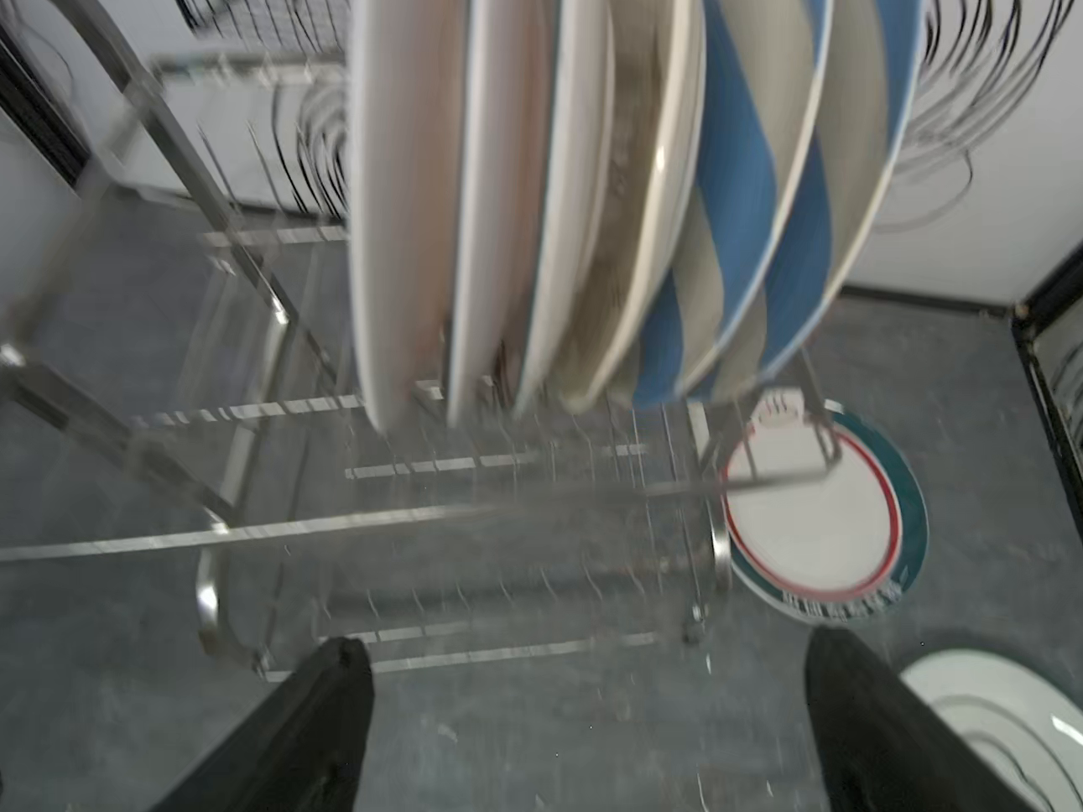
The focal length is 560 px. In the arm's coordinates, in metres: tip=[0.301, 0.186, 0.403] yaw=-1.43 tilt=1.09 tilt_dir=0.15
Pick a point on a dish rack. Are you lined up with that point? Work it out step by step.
Dish rack: at (507, 538)
Going straight down, the gripper lands at: (593, 745)
Offset right in the image: about -0.074 m
Offset up in the image: about 0.144 m
Image right, in the arm's axes = (cos(yaw), sin(yaw)) = (cos(-1.43), sin(-1.43)) = (0.140, -0.990)
Image up, in the arm's axes = (-sin(yaw), cos(yaw)) = (0.990, 0.140)
Move = offset right * image right + offset up * image up = -0.074 * (0.140, -0.990) + 0.144 * (0.990, 0.140) = (0.132, 0.093) m
Goal = tip + move = (0.301, 0.186) + (0.132, 0.093) = (0.433, 0.279) m
Distance to move = sqrt(0.132^2 + 0.093^2) = 0.161 m
Lined up (within 0.02 m)? 0.161 >= 0.02, so no
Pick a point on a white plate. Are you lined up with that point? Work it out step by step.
White plate: at (407, 34)
Going straight down, the gripper lands at: (593, 745)
Offset right in the image: about -0.039 m
Offset up in the image: about 0.118 m
Image right, in the arm's axes = (cos(yaw), sin(yaw)) = (cos(-1.43), sin(-1.43)) = (0.140, -0.990)
Image up, in the arm's axes = (-sin(yaw), cos(yaw)) = (0.990, 0.140)
Move = offset right * image right + offset up * image up = -0.039 * (0.140, -0.990) + 0.118 * (0.990, 0.140) = (0.111, 0.055) m
Goal = tip + move = (0.301, 0.186) + (0.111, 0.055) = (0.412, 0.241) m
Distance to move = sqrt(0.111^2 + 0.055^2) = 0.124 m
Lined up (within 0.02 m)? 0.124 >= 0.02, so no
